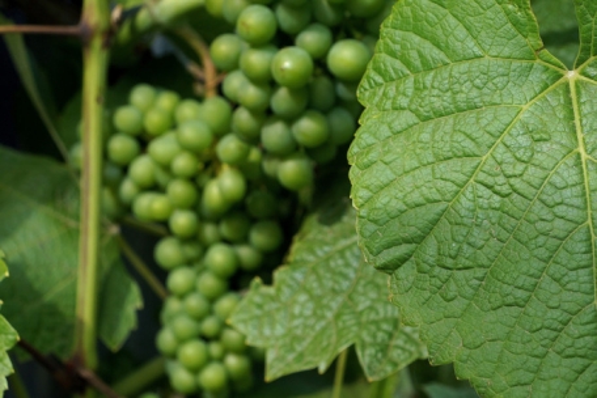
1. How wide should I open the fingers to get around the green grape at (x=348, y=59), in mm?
approximately 11 mm
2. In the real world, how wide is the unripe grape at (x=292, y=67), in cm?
approximately 1.0 cm
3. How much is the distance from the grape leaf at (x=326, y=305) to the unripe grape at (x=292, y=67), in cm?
approximately 6.9 cm
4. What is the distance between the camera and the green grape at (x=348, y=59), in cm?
approximately 27.8 cm
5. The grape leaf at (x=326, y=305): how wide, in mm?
approximately 44 mm
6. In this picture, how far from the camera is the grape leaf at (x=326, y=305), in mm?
approximately 303 mm
